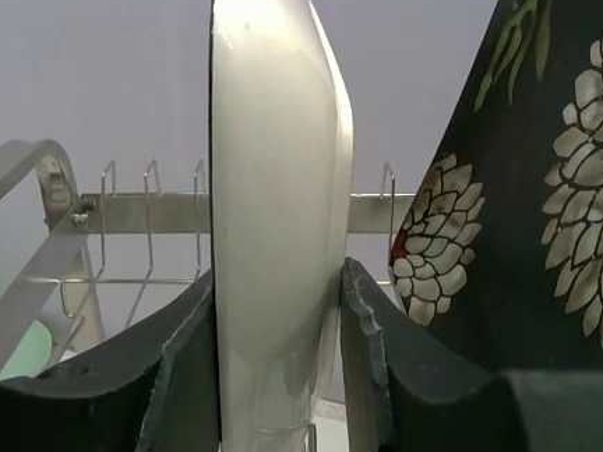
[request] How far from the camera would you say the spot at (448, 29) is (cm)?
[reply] about 47.6 centimeters
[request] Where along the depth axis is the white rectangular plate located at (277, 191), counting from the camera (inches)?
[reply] about 4.1 inches
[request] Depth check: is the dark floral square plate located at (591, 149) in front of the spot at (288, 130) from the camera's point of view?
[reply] no
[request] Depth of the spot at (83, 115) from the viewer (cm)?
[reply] about 60.6 centimeters
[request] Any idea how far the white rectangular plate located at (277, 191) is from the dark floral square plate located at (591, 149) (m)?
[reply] about 0.168 meters
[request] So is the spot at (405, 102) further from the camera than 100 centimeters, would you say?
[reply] no
